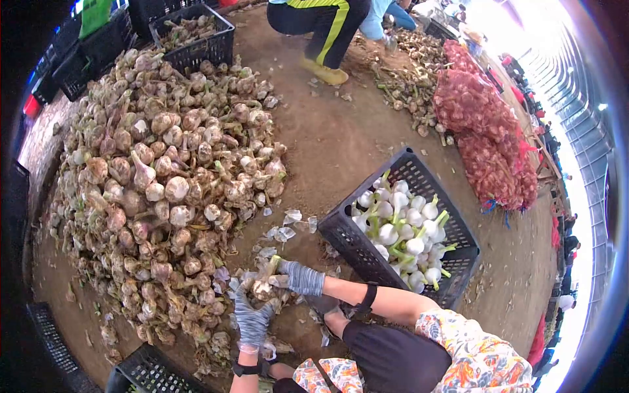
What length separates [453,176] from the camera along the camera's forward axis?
84.7 centimetres

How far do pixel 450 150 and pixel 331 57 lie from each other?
76.2 centimetres

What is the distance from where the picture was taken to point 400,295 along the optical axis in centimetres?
34.4

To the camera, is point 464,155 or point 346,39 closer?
point 346,39

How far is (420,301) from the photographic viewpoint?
0.322m

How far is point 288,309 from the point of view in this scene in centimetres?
54.3

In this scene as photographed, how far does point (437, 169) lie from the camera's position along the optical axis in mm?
844

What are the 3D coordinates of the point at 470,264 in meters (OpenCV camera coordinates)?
(0.495, 0.205, 0.467)

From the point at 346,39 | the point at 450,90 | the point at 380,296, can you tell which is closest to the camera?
the point at 380,296

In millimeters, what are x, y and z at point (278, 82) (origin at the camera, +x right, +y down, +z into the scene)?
(-161, -531, 793)

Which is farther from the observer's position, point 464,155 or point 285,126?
point 464,155

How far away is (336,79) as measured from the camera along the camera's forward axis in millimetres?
816

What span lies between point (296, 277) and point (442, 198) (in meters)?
0.465

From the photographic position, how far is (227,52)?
2.164ft

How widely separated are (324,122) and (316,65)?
1.031 ft

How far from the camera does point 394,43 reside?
770 millimetres

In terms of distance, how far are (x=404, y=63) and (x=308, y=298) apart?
1498 millimetres

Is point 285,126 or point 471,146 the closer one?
point 285,126

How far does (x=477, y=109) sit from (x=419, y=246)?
72.8 cm

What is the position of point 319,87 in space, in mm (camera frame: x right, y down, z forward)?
(24, -498, 798)

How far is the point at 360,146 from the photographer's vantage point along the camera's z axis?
740 mm

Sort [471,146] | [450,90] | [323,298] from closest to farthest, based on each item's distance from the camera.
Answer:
[323,298] → [450,90] → [471,146]

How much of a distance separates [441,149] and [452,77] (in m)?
0.400
